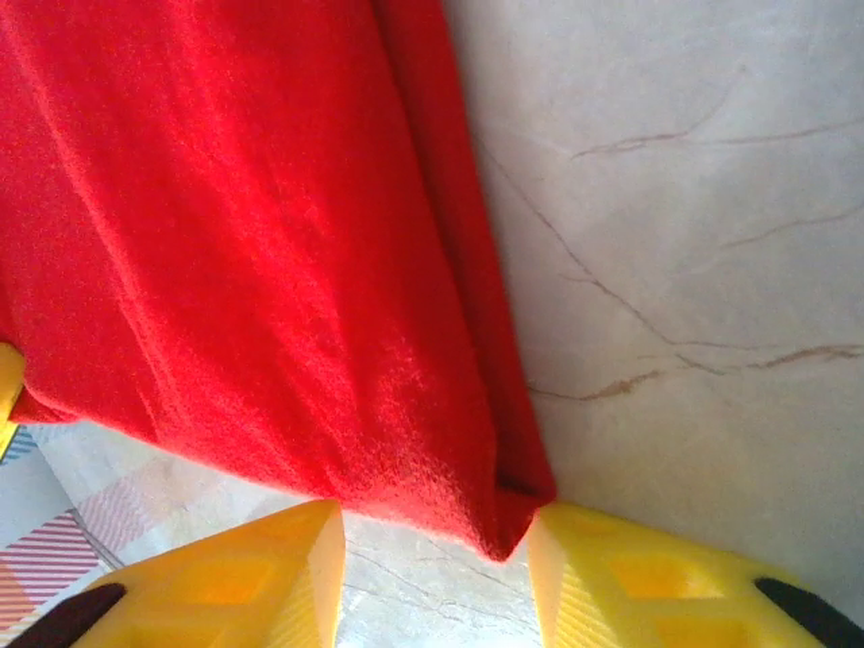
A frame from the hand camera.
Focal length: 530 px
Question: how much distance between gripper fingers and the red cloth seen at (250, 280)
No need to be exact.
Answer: 6 cm

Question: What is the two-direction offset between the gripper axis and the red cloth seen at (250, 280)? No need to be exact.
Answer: left: 4 cm, up: 4 cm

